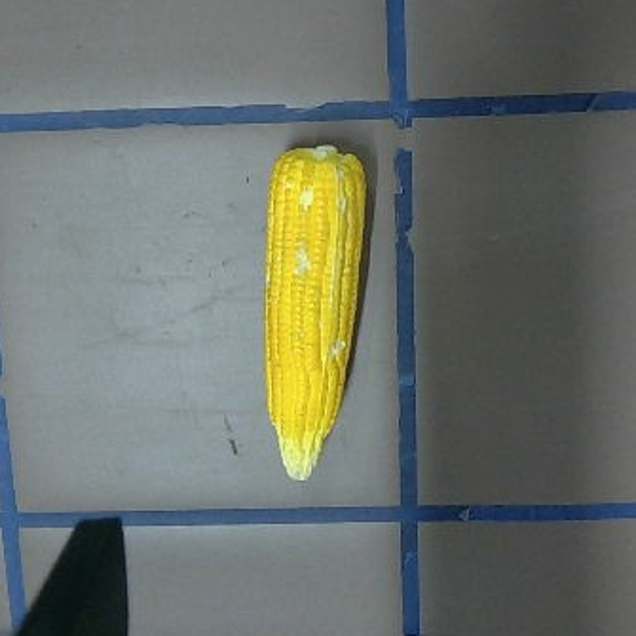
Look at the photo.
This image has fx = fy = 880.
The off-center distance of the corn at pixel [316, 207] from the gripper centerline is 1.6 cm left.
Measured along the approach axis, the fingertips are short of the corn by 28.2 cm.
In the tool frame, the up-or-down offset from the tool line to the corn is 3.2 cm up.
